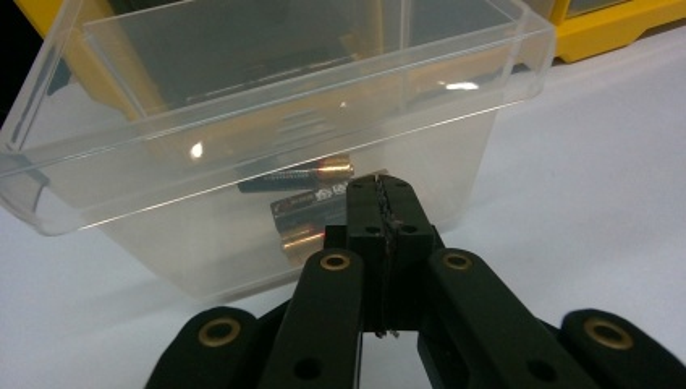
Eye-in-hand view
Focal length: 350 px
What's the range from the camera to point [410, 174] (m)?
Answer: 0.120 metres from the camera.
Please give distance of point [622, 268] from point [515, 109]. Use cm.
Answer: 10.7 centimetres
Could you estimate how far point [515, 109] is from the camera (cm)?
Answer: Point [515, 109] sits about 20.9 centimetres away.
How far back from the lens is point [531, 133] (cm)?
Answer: Depth: 19.4 centimetres.
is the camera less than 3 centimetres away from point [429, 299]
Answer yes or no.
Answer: no
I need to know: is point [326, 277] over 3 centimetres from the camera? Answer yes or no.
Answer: yes
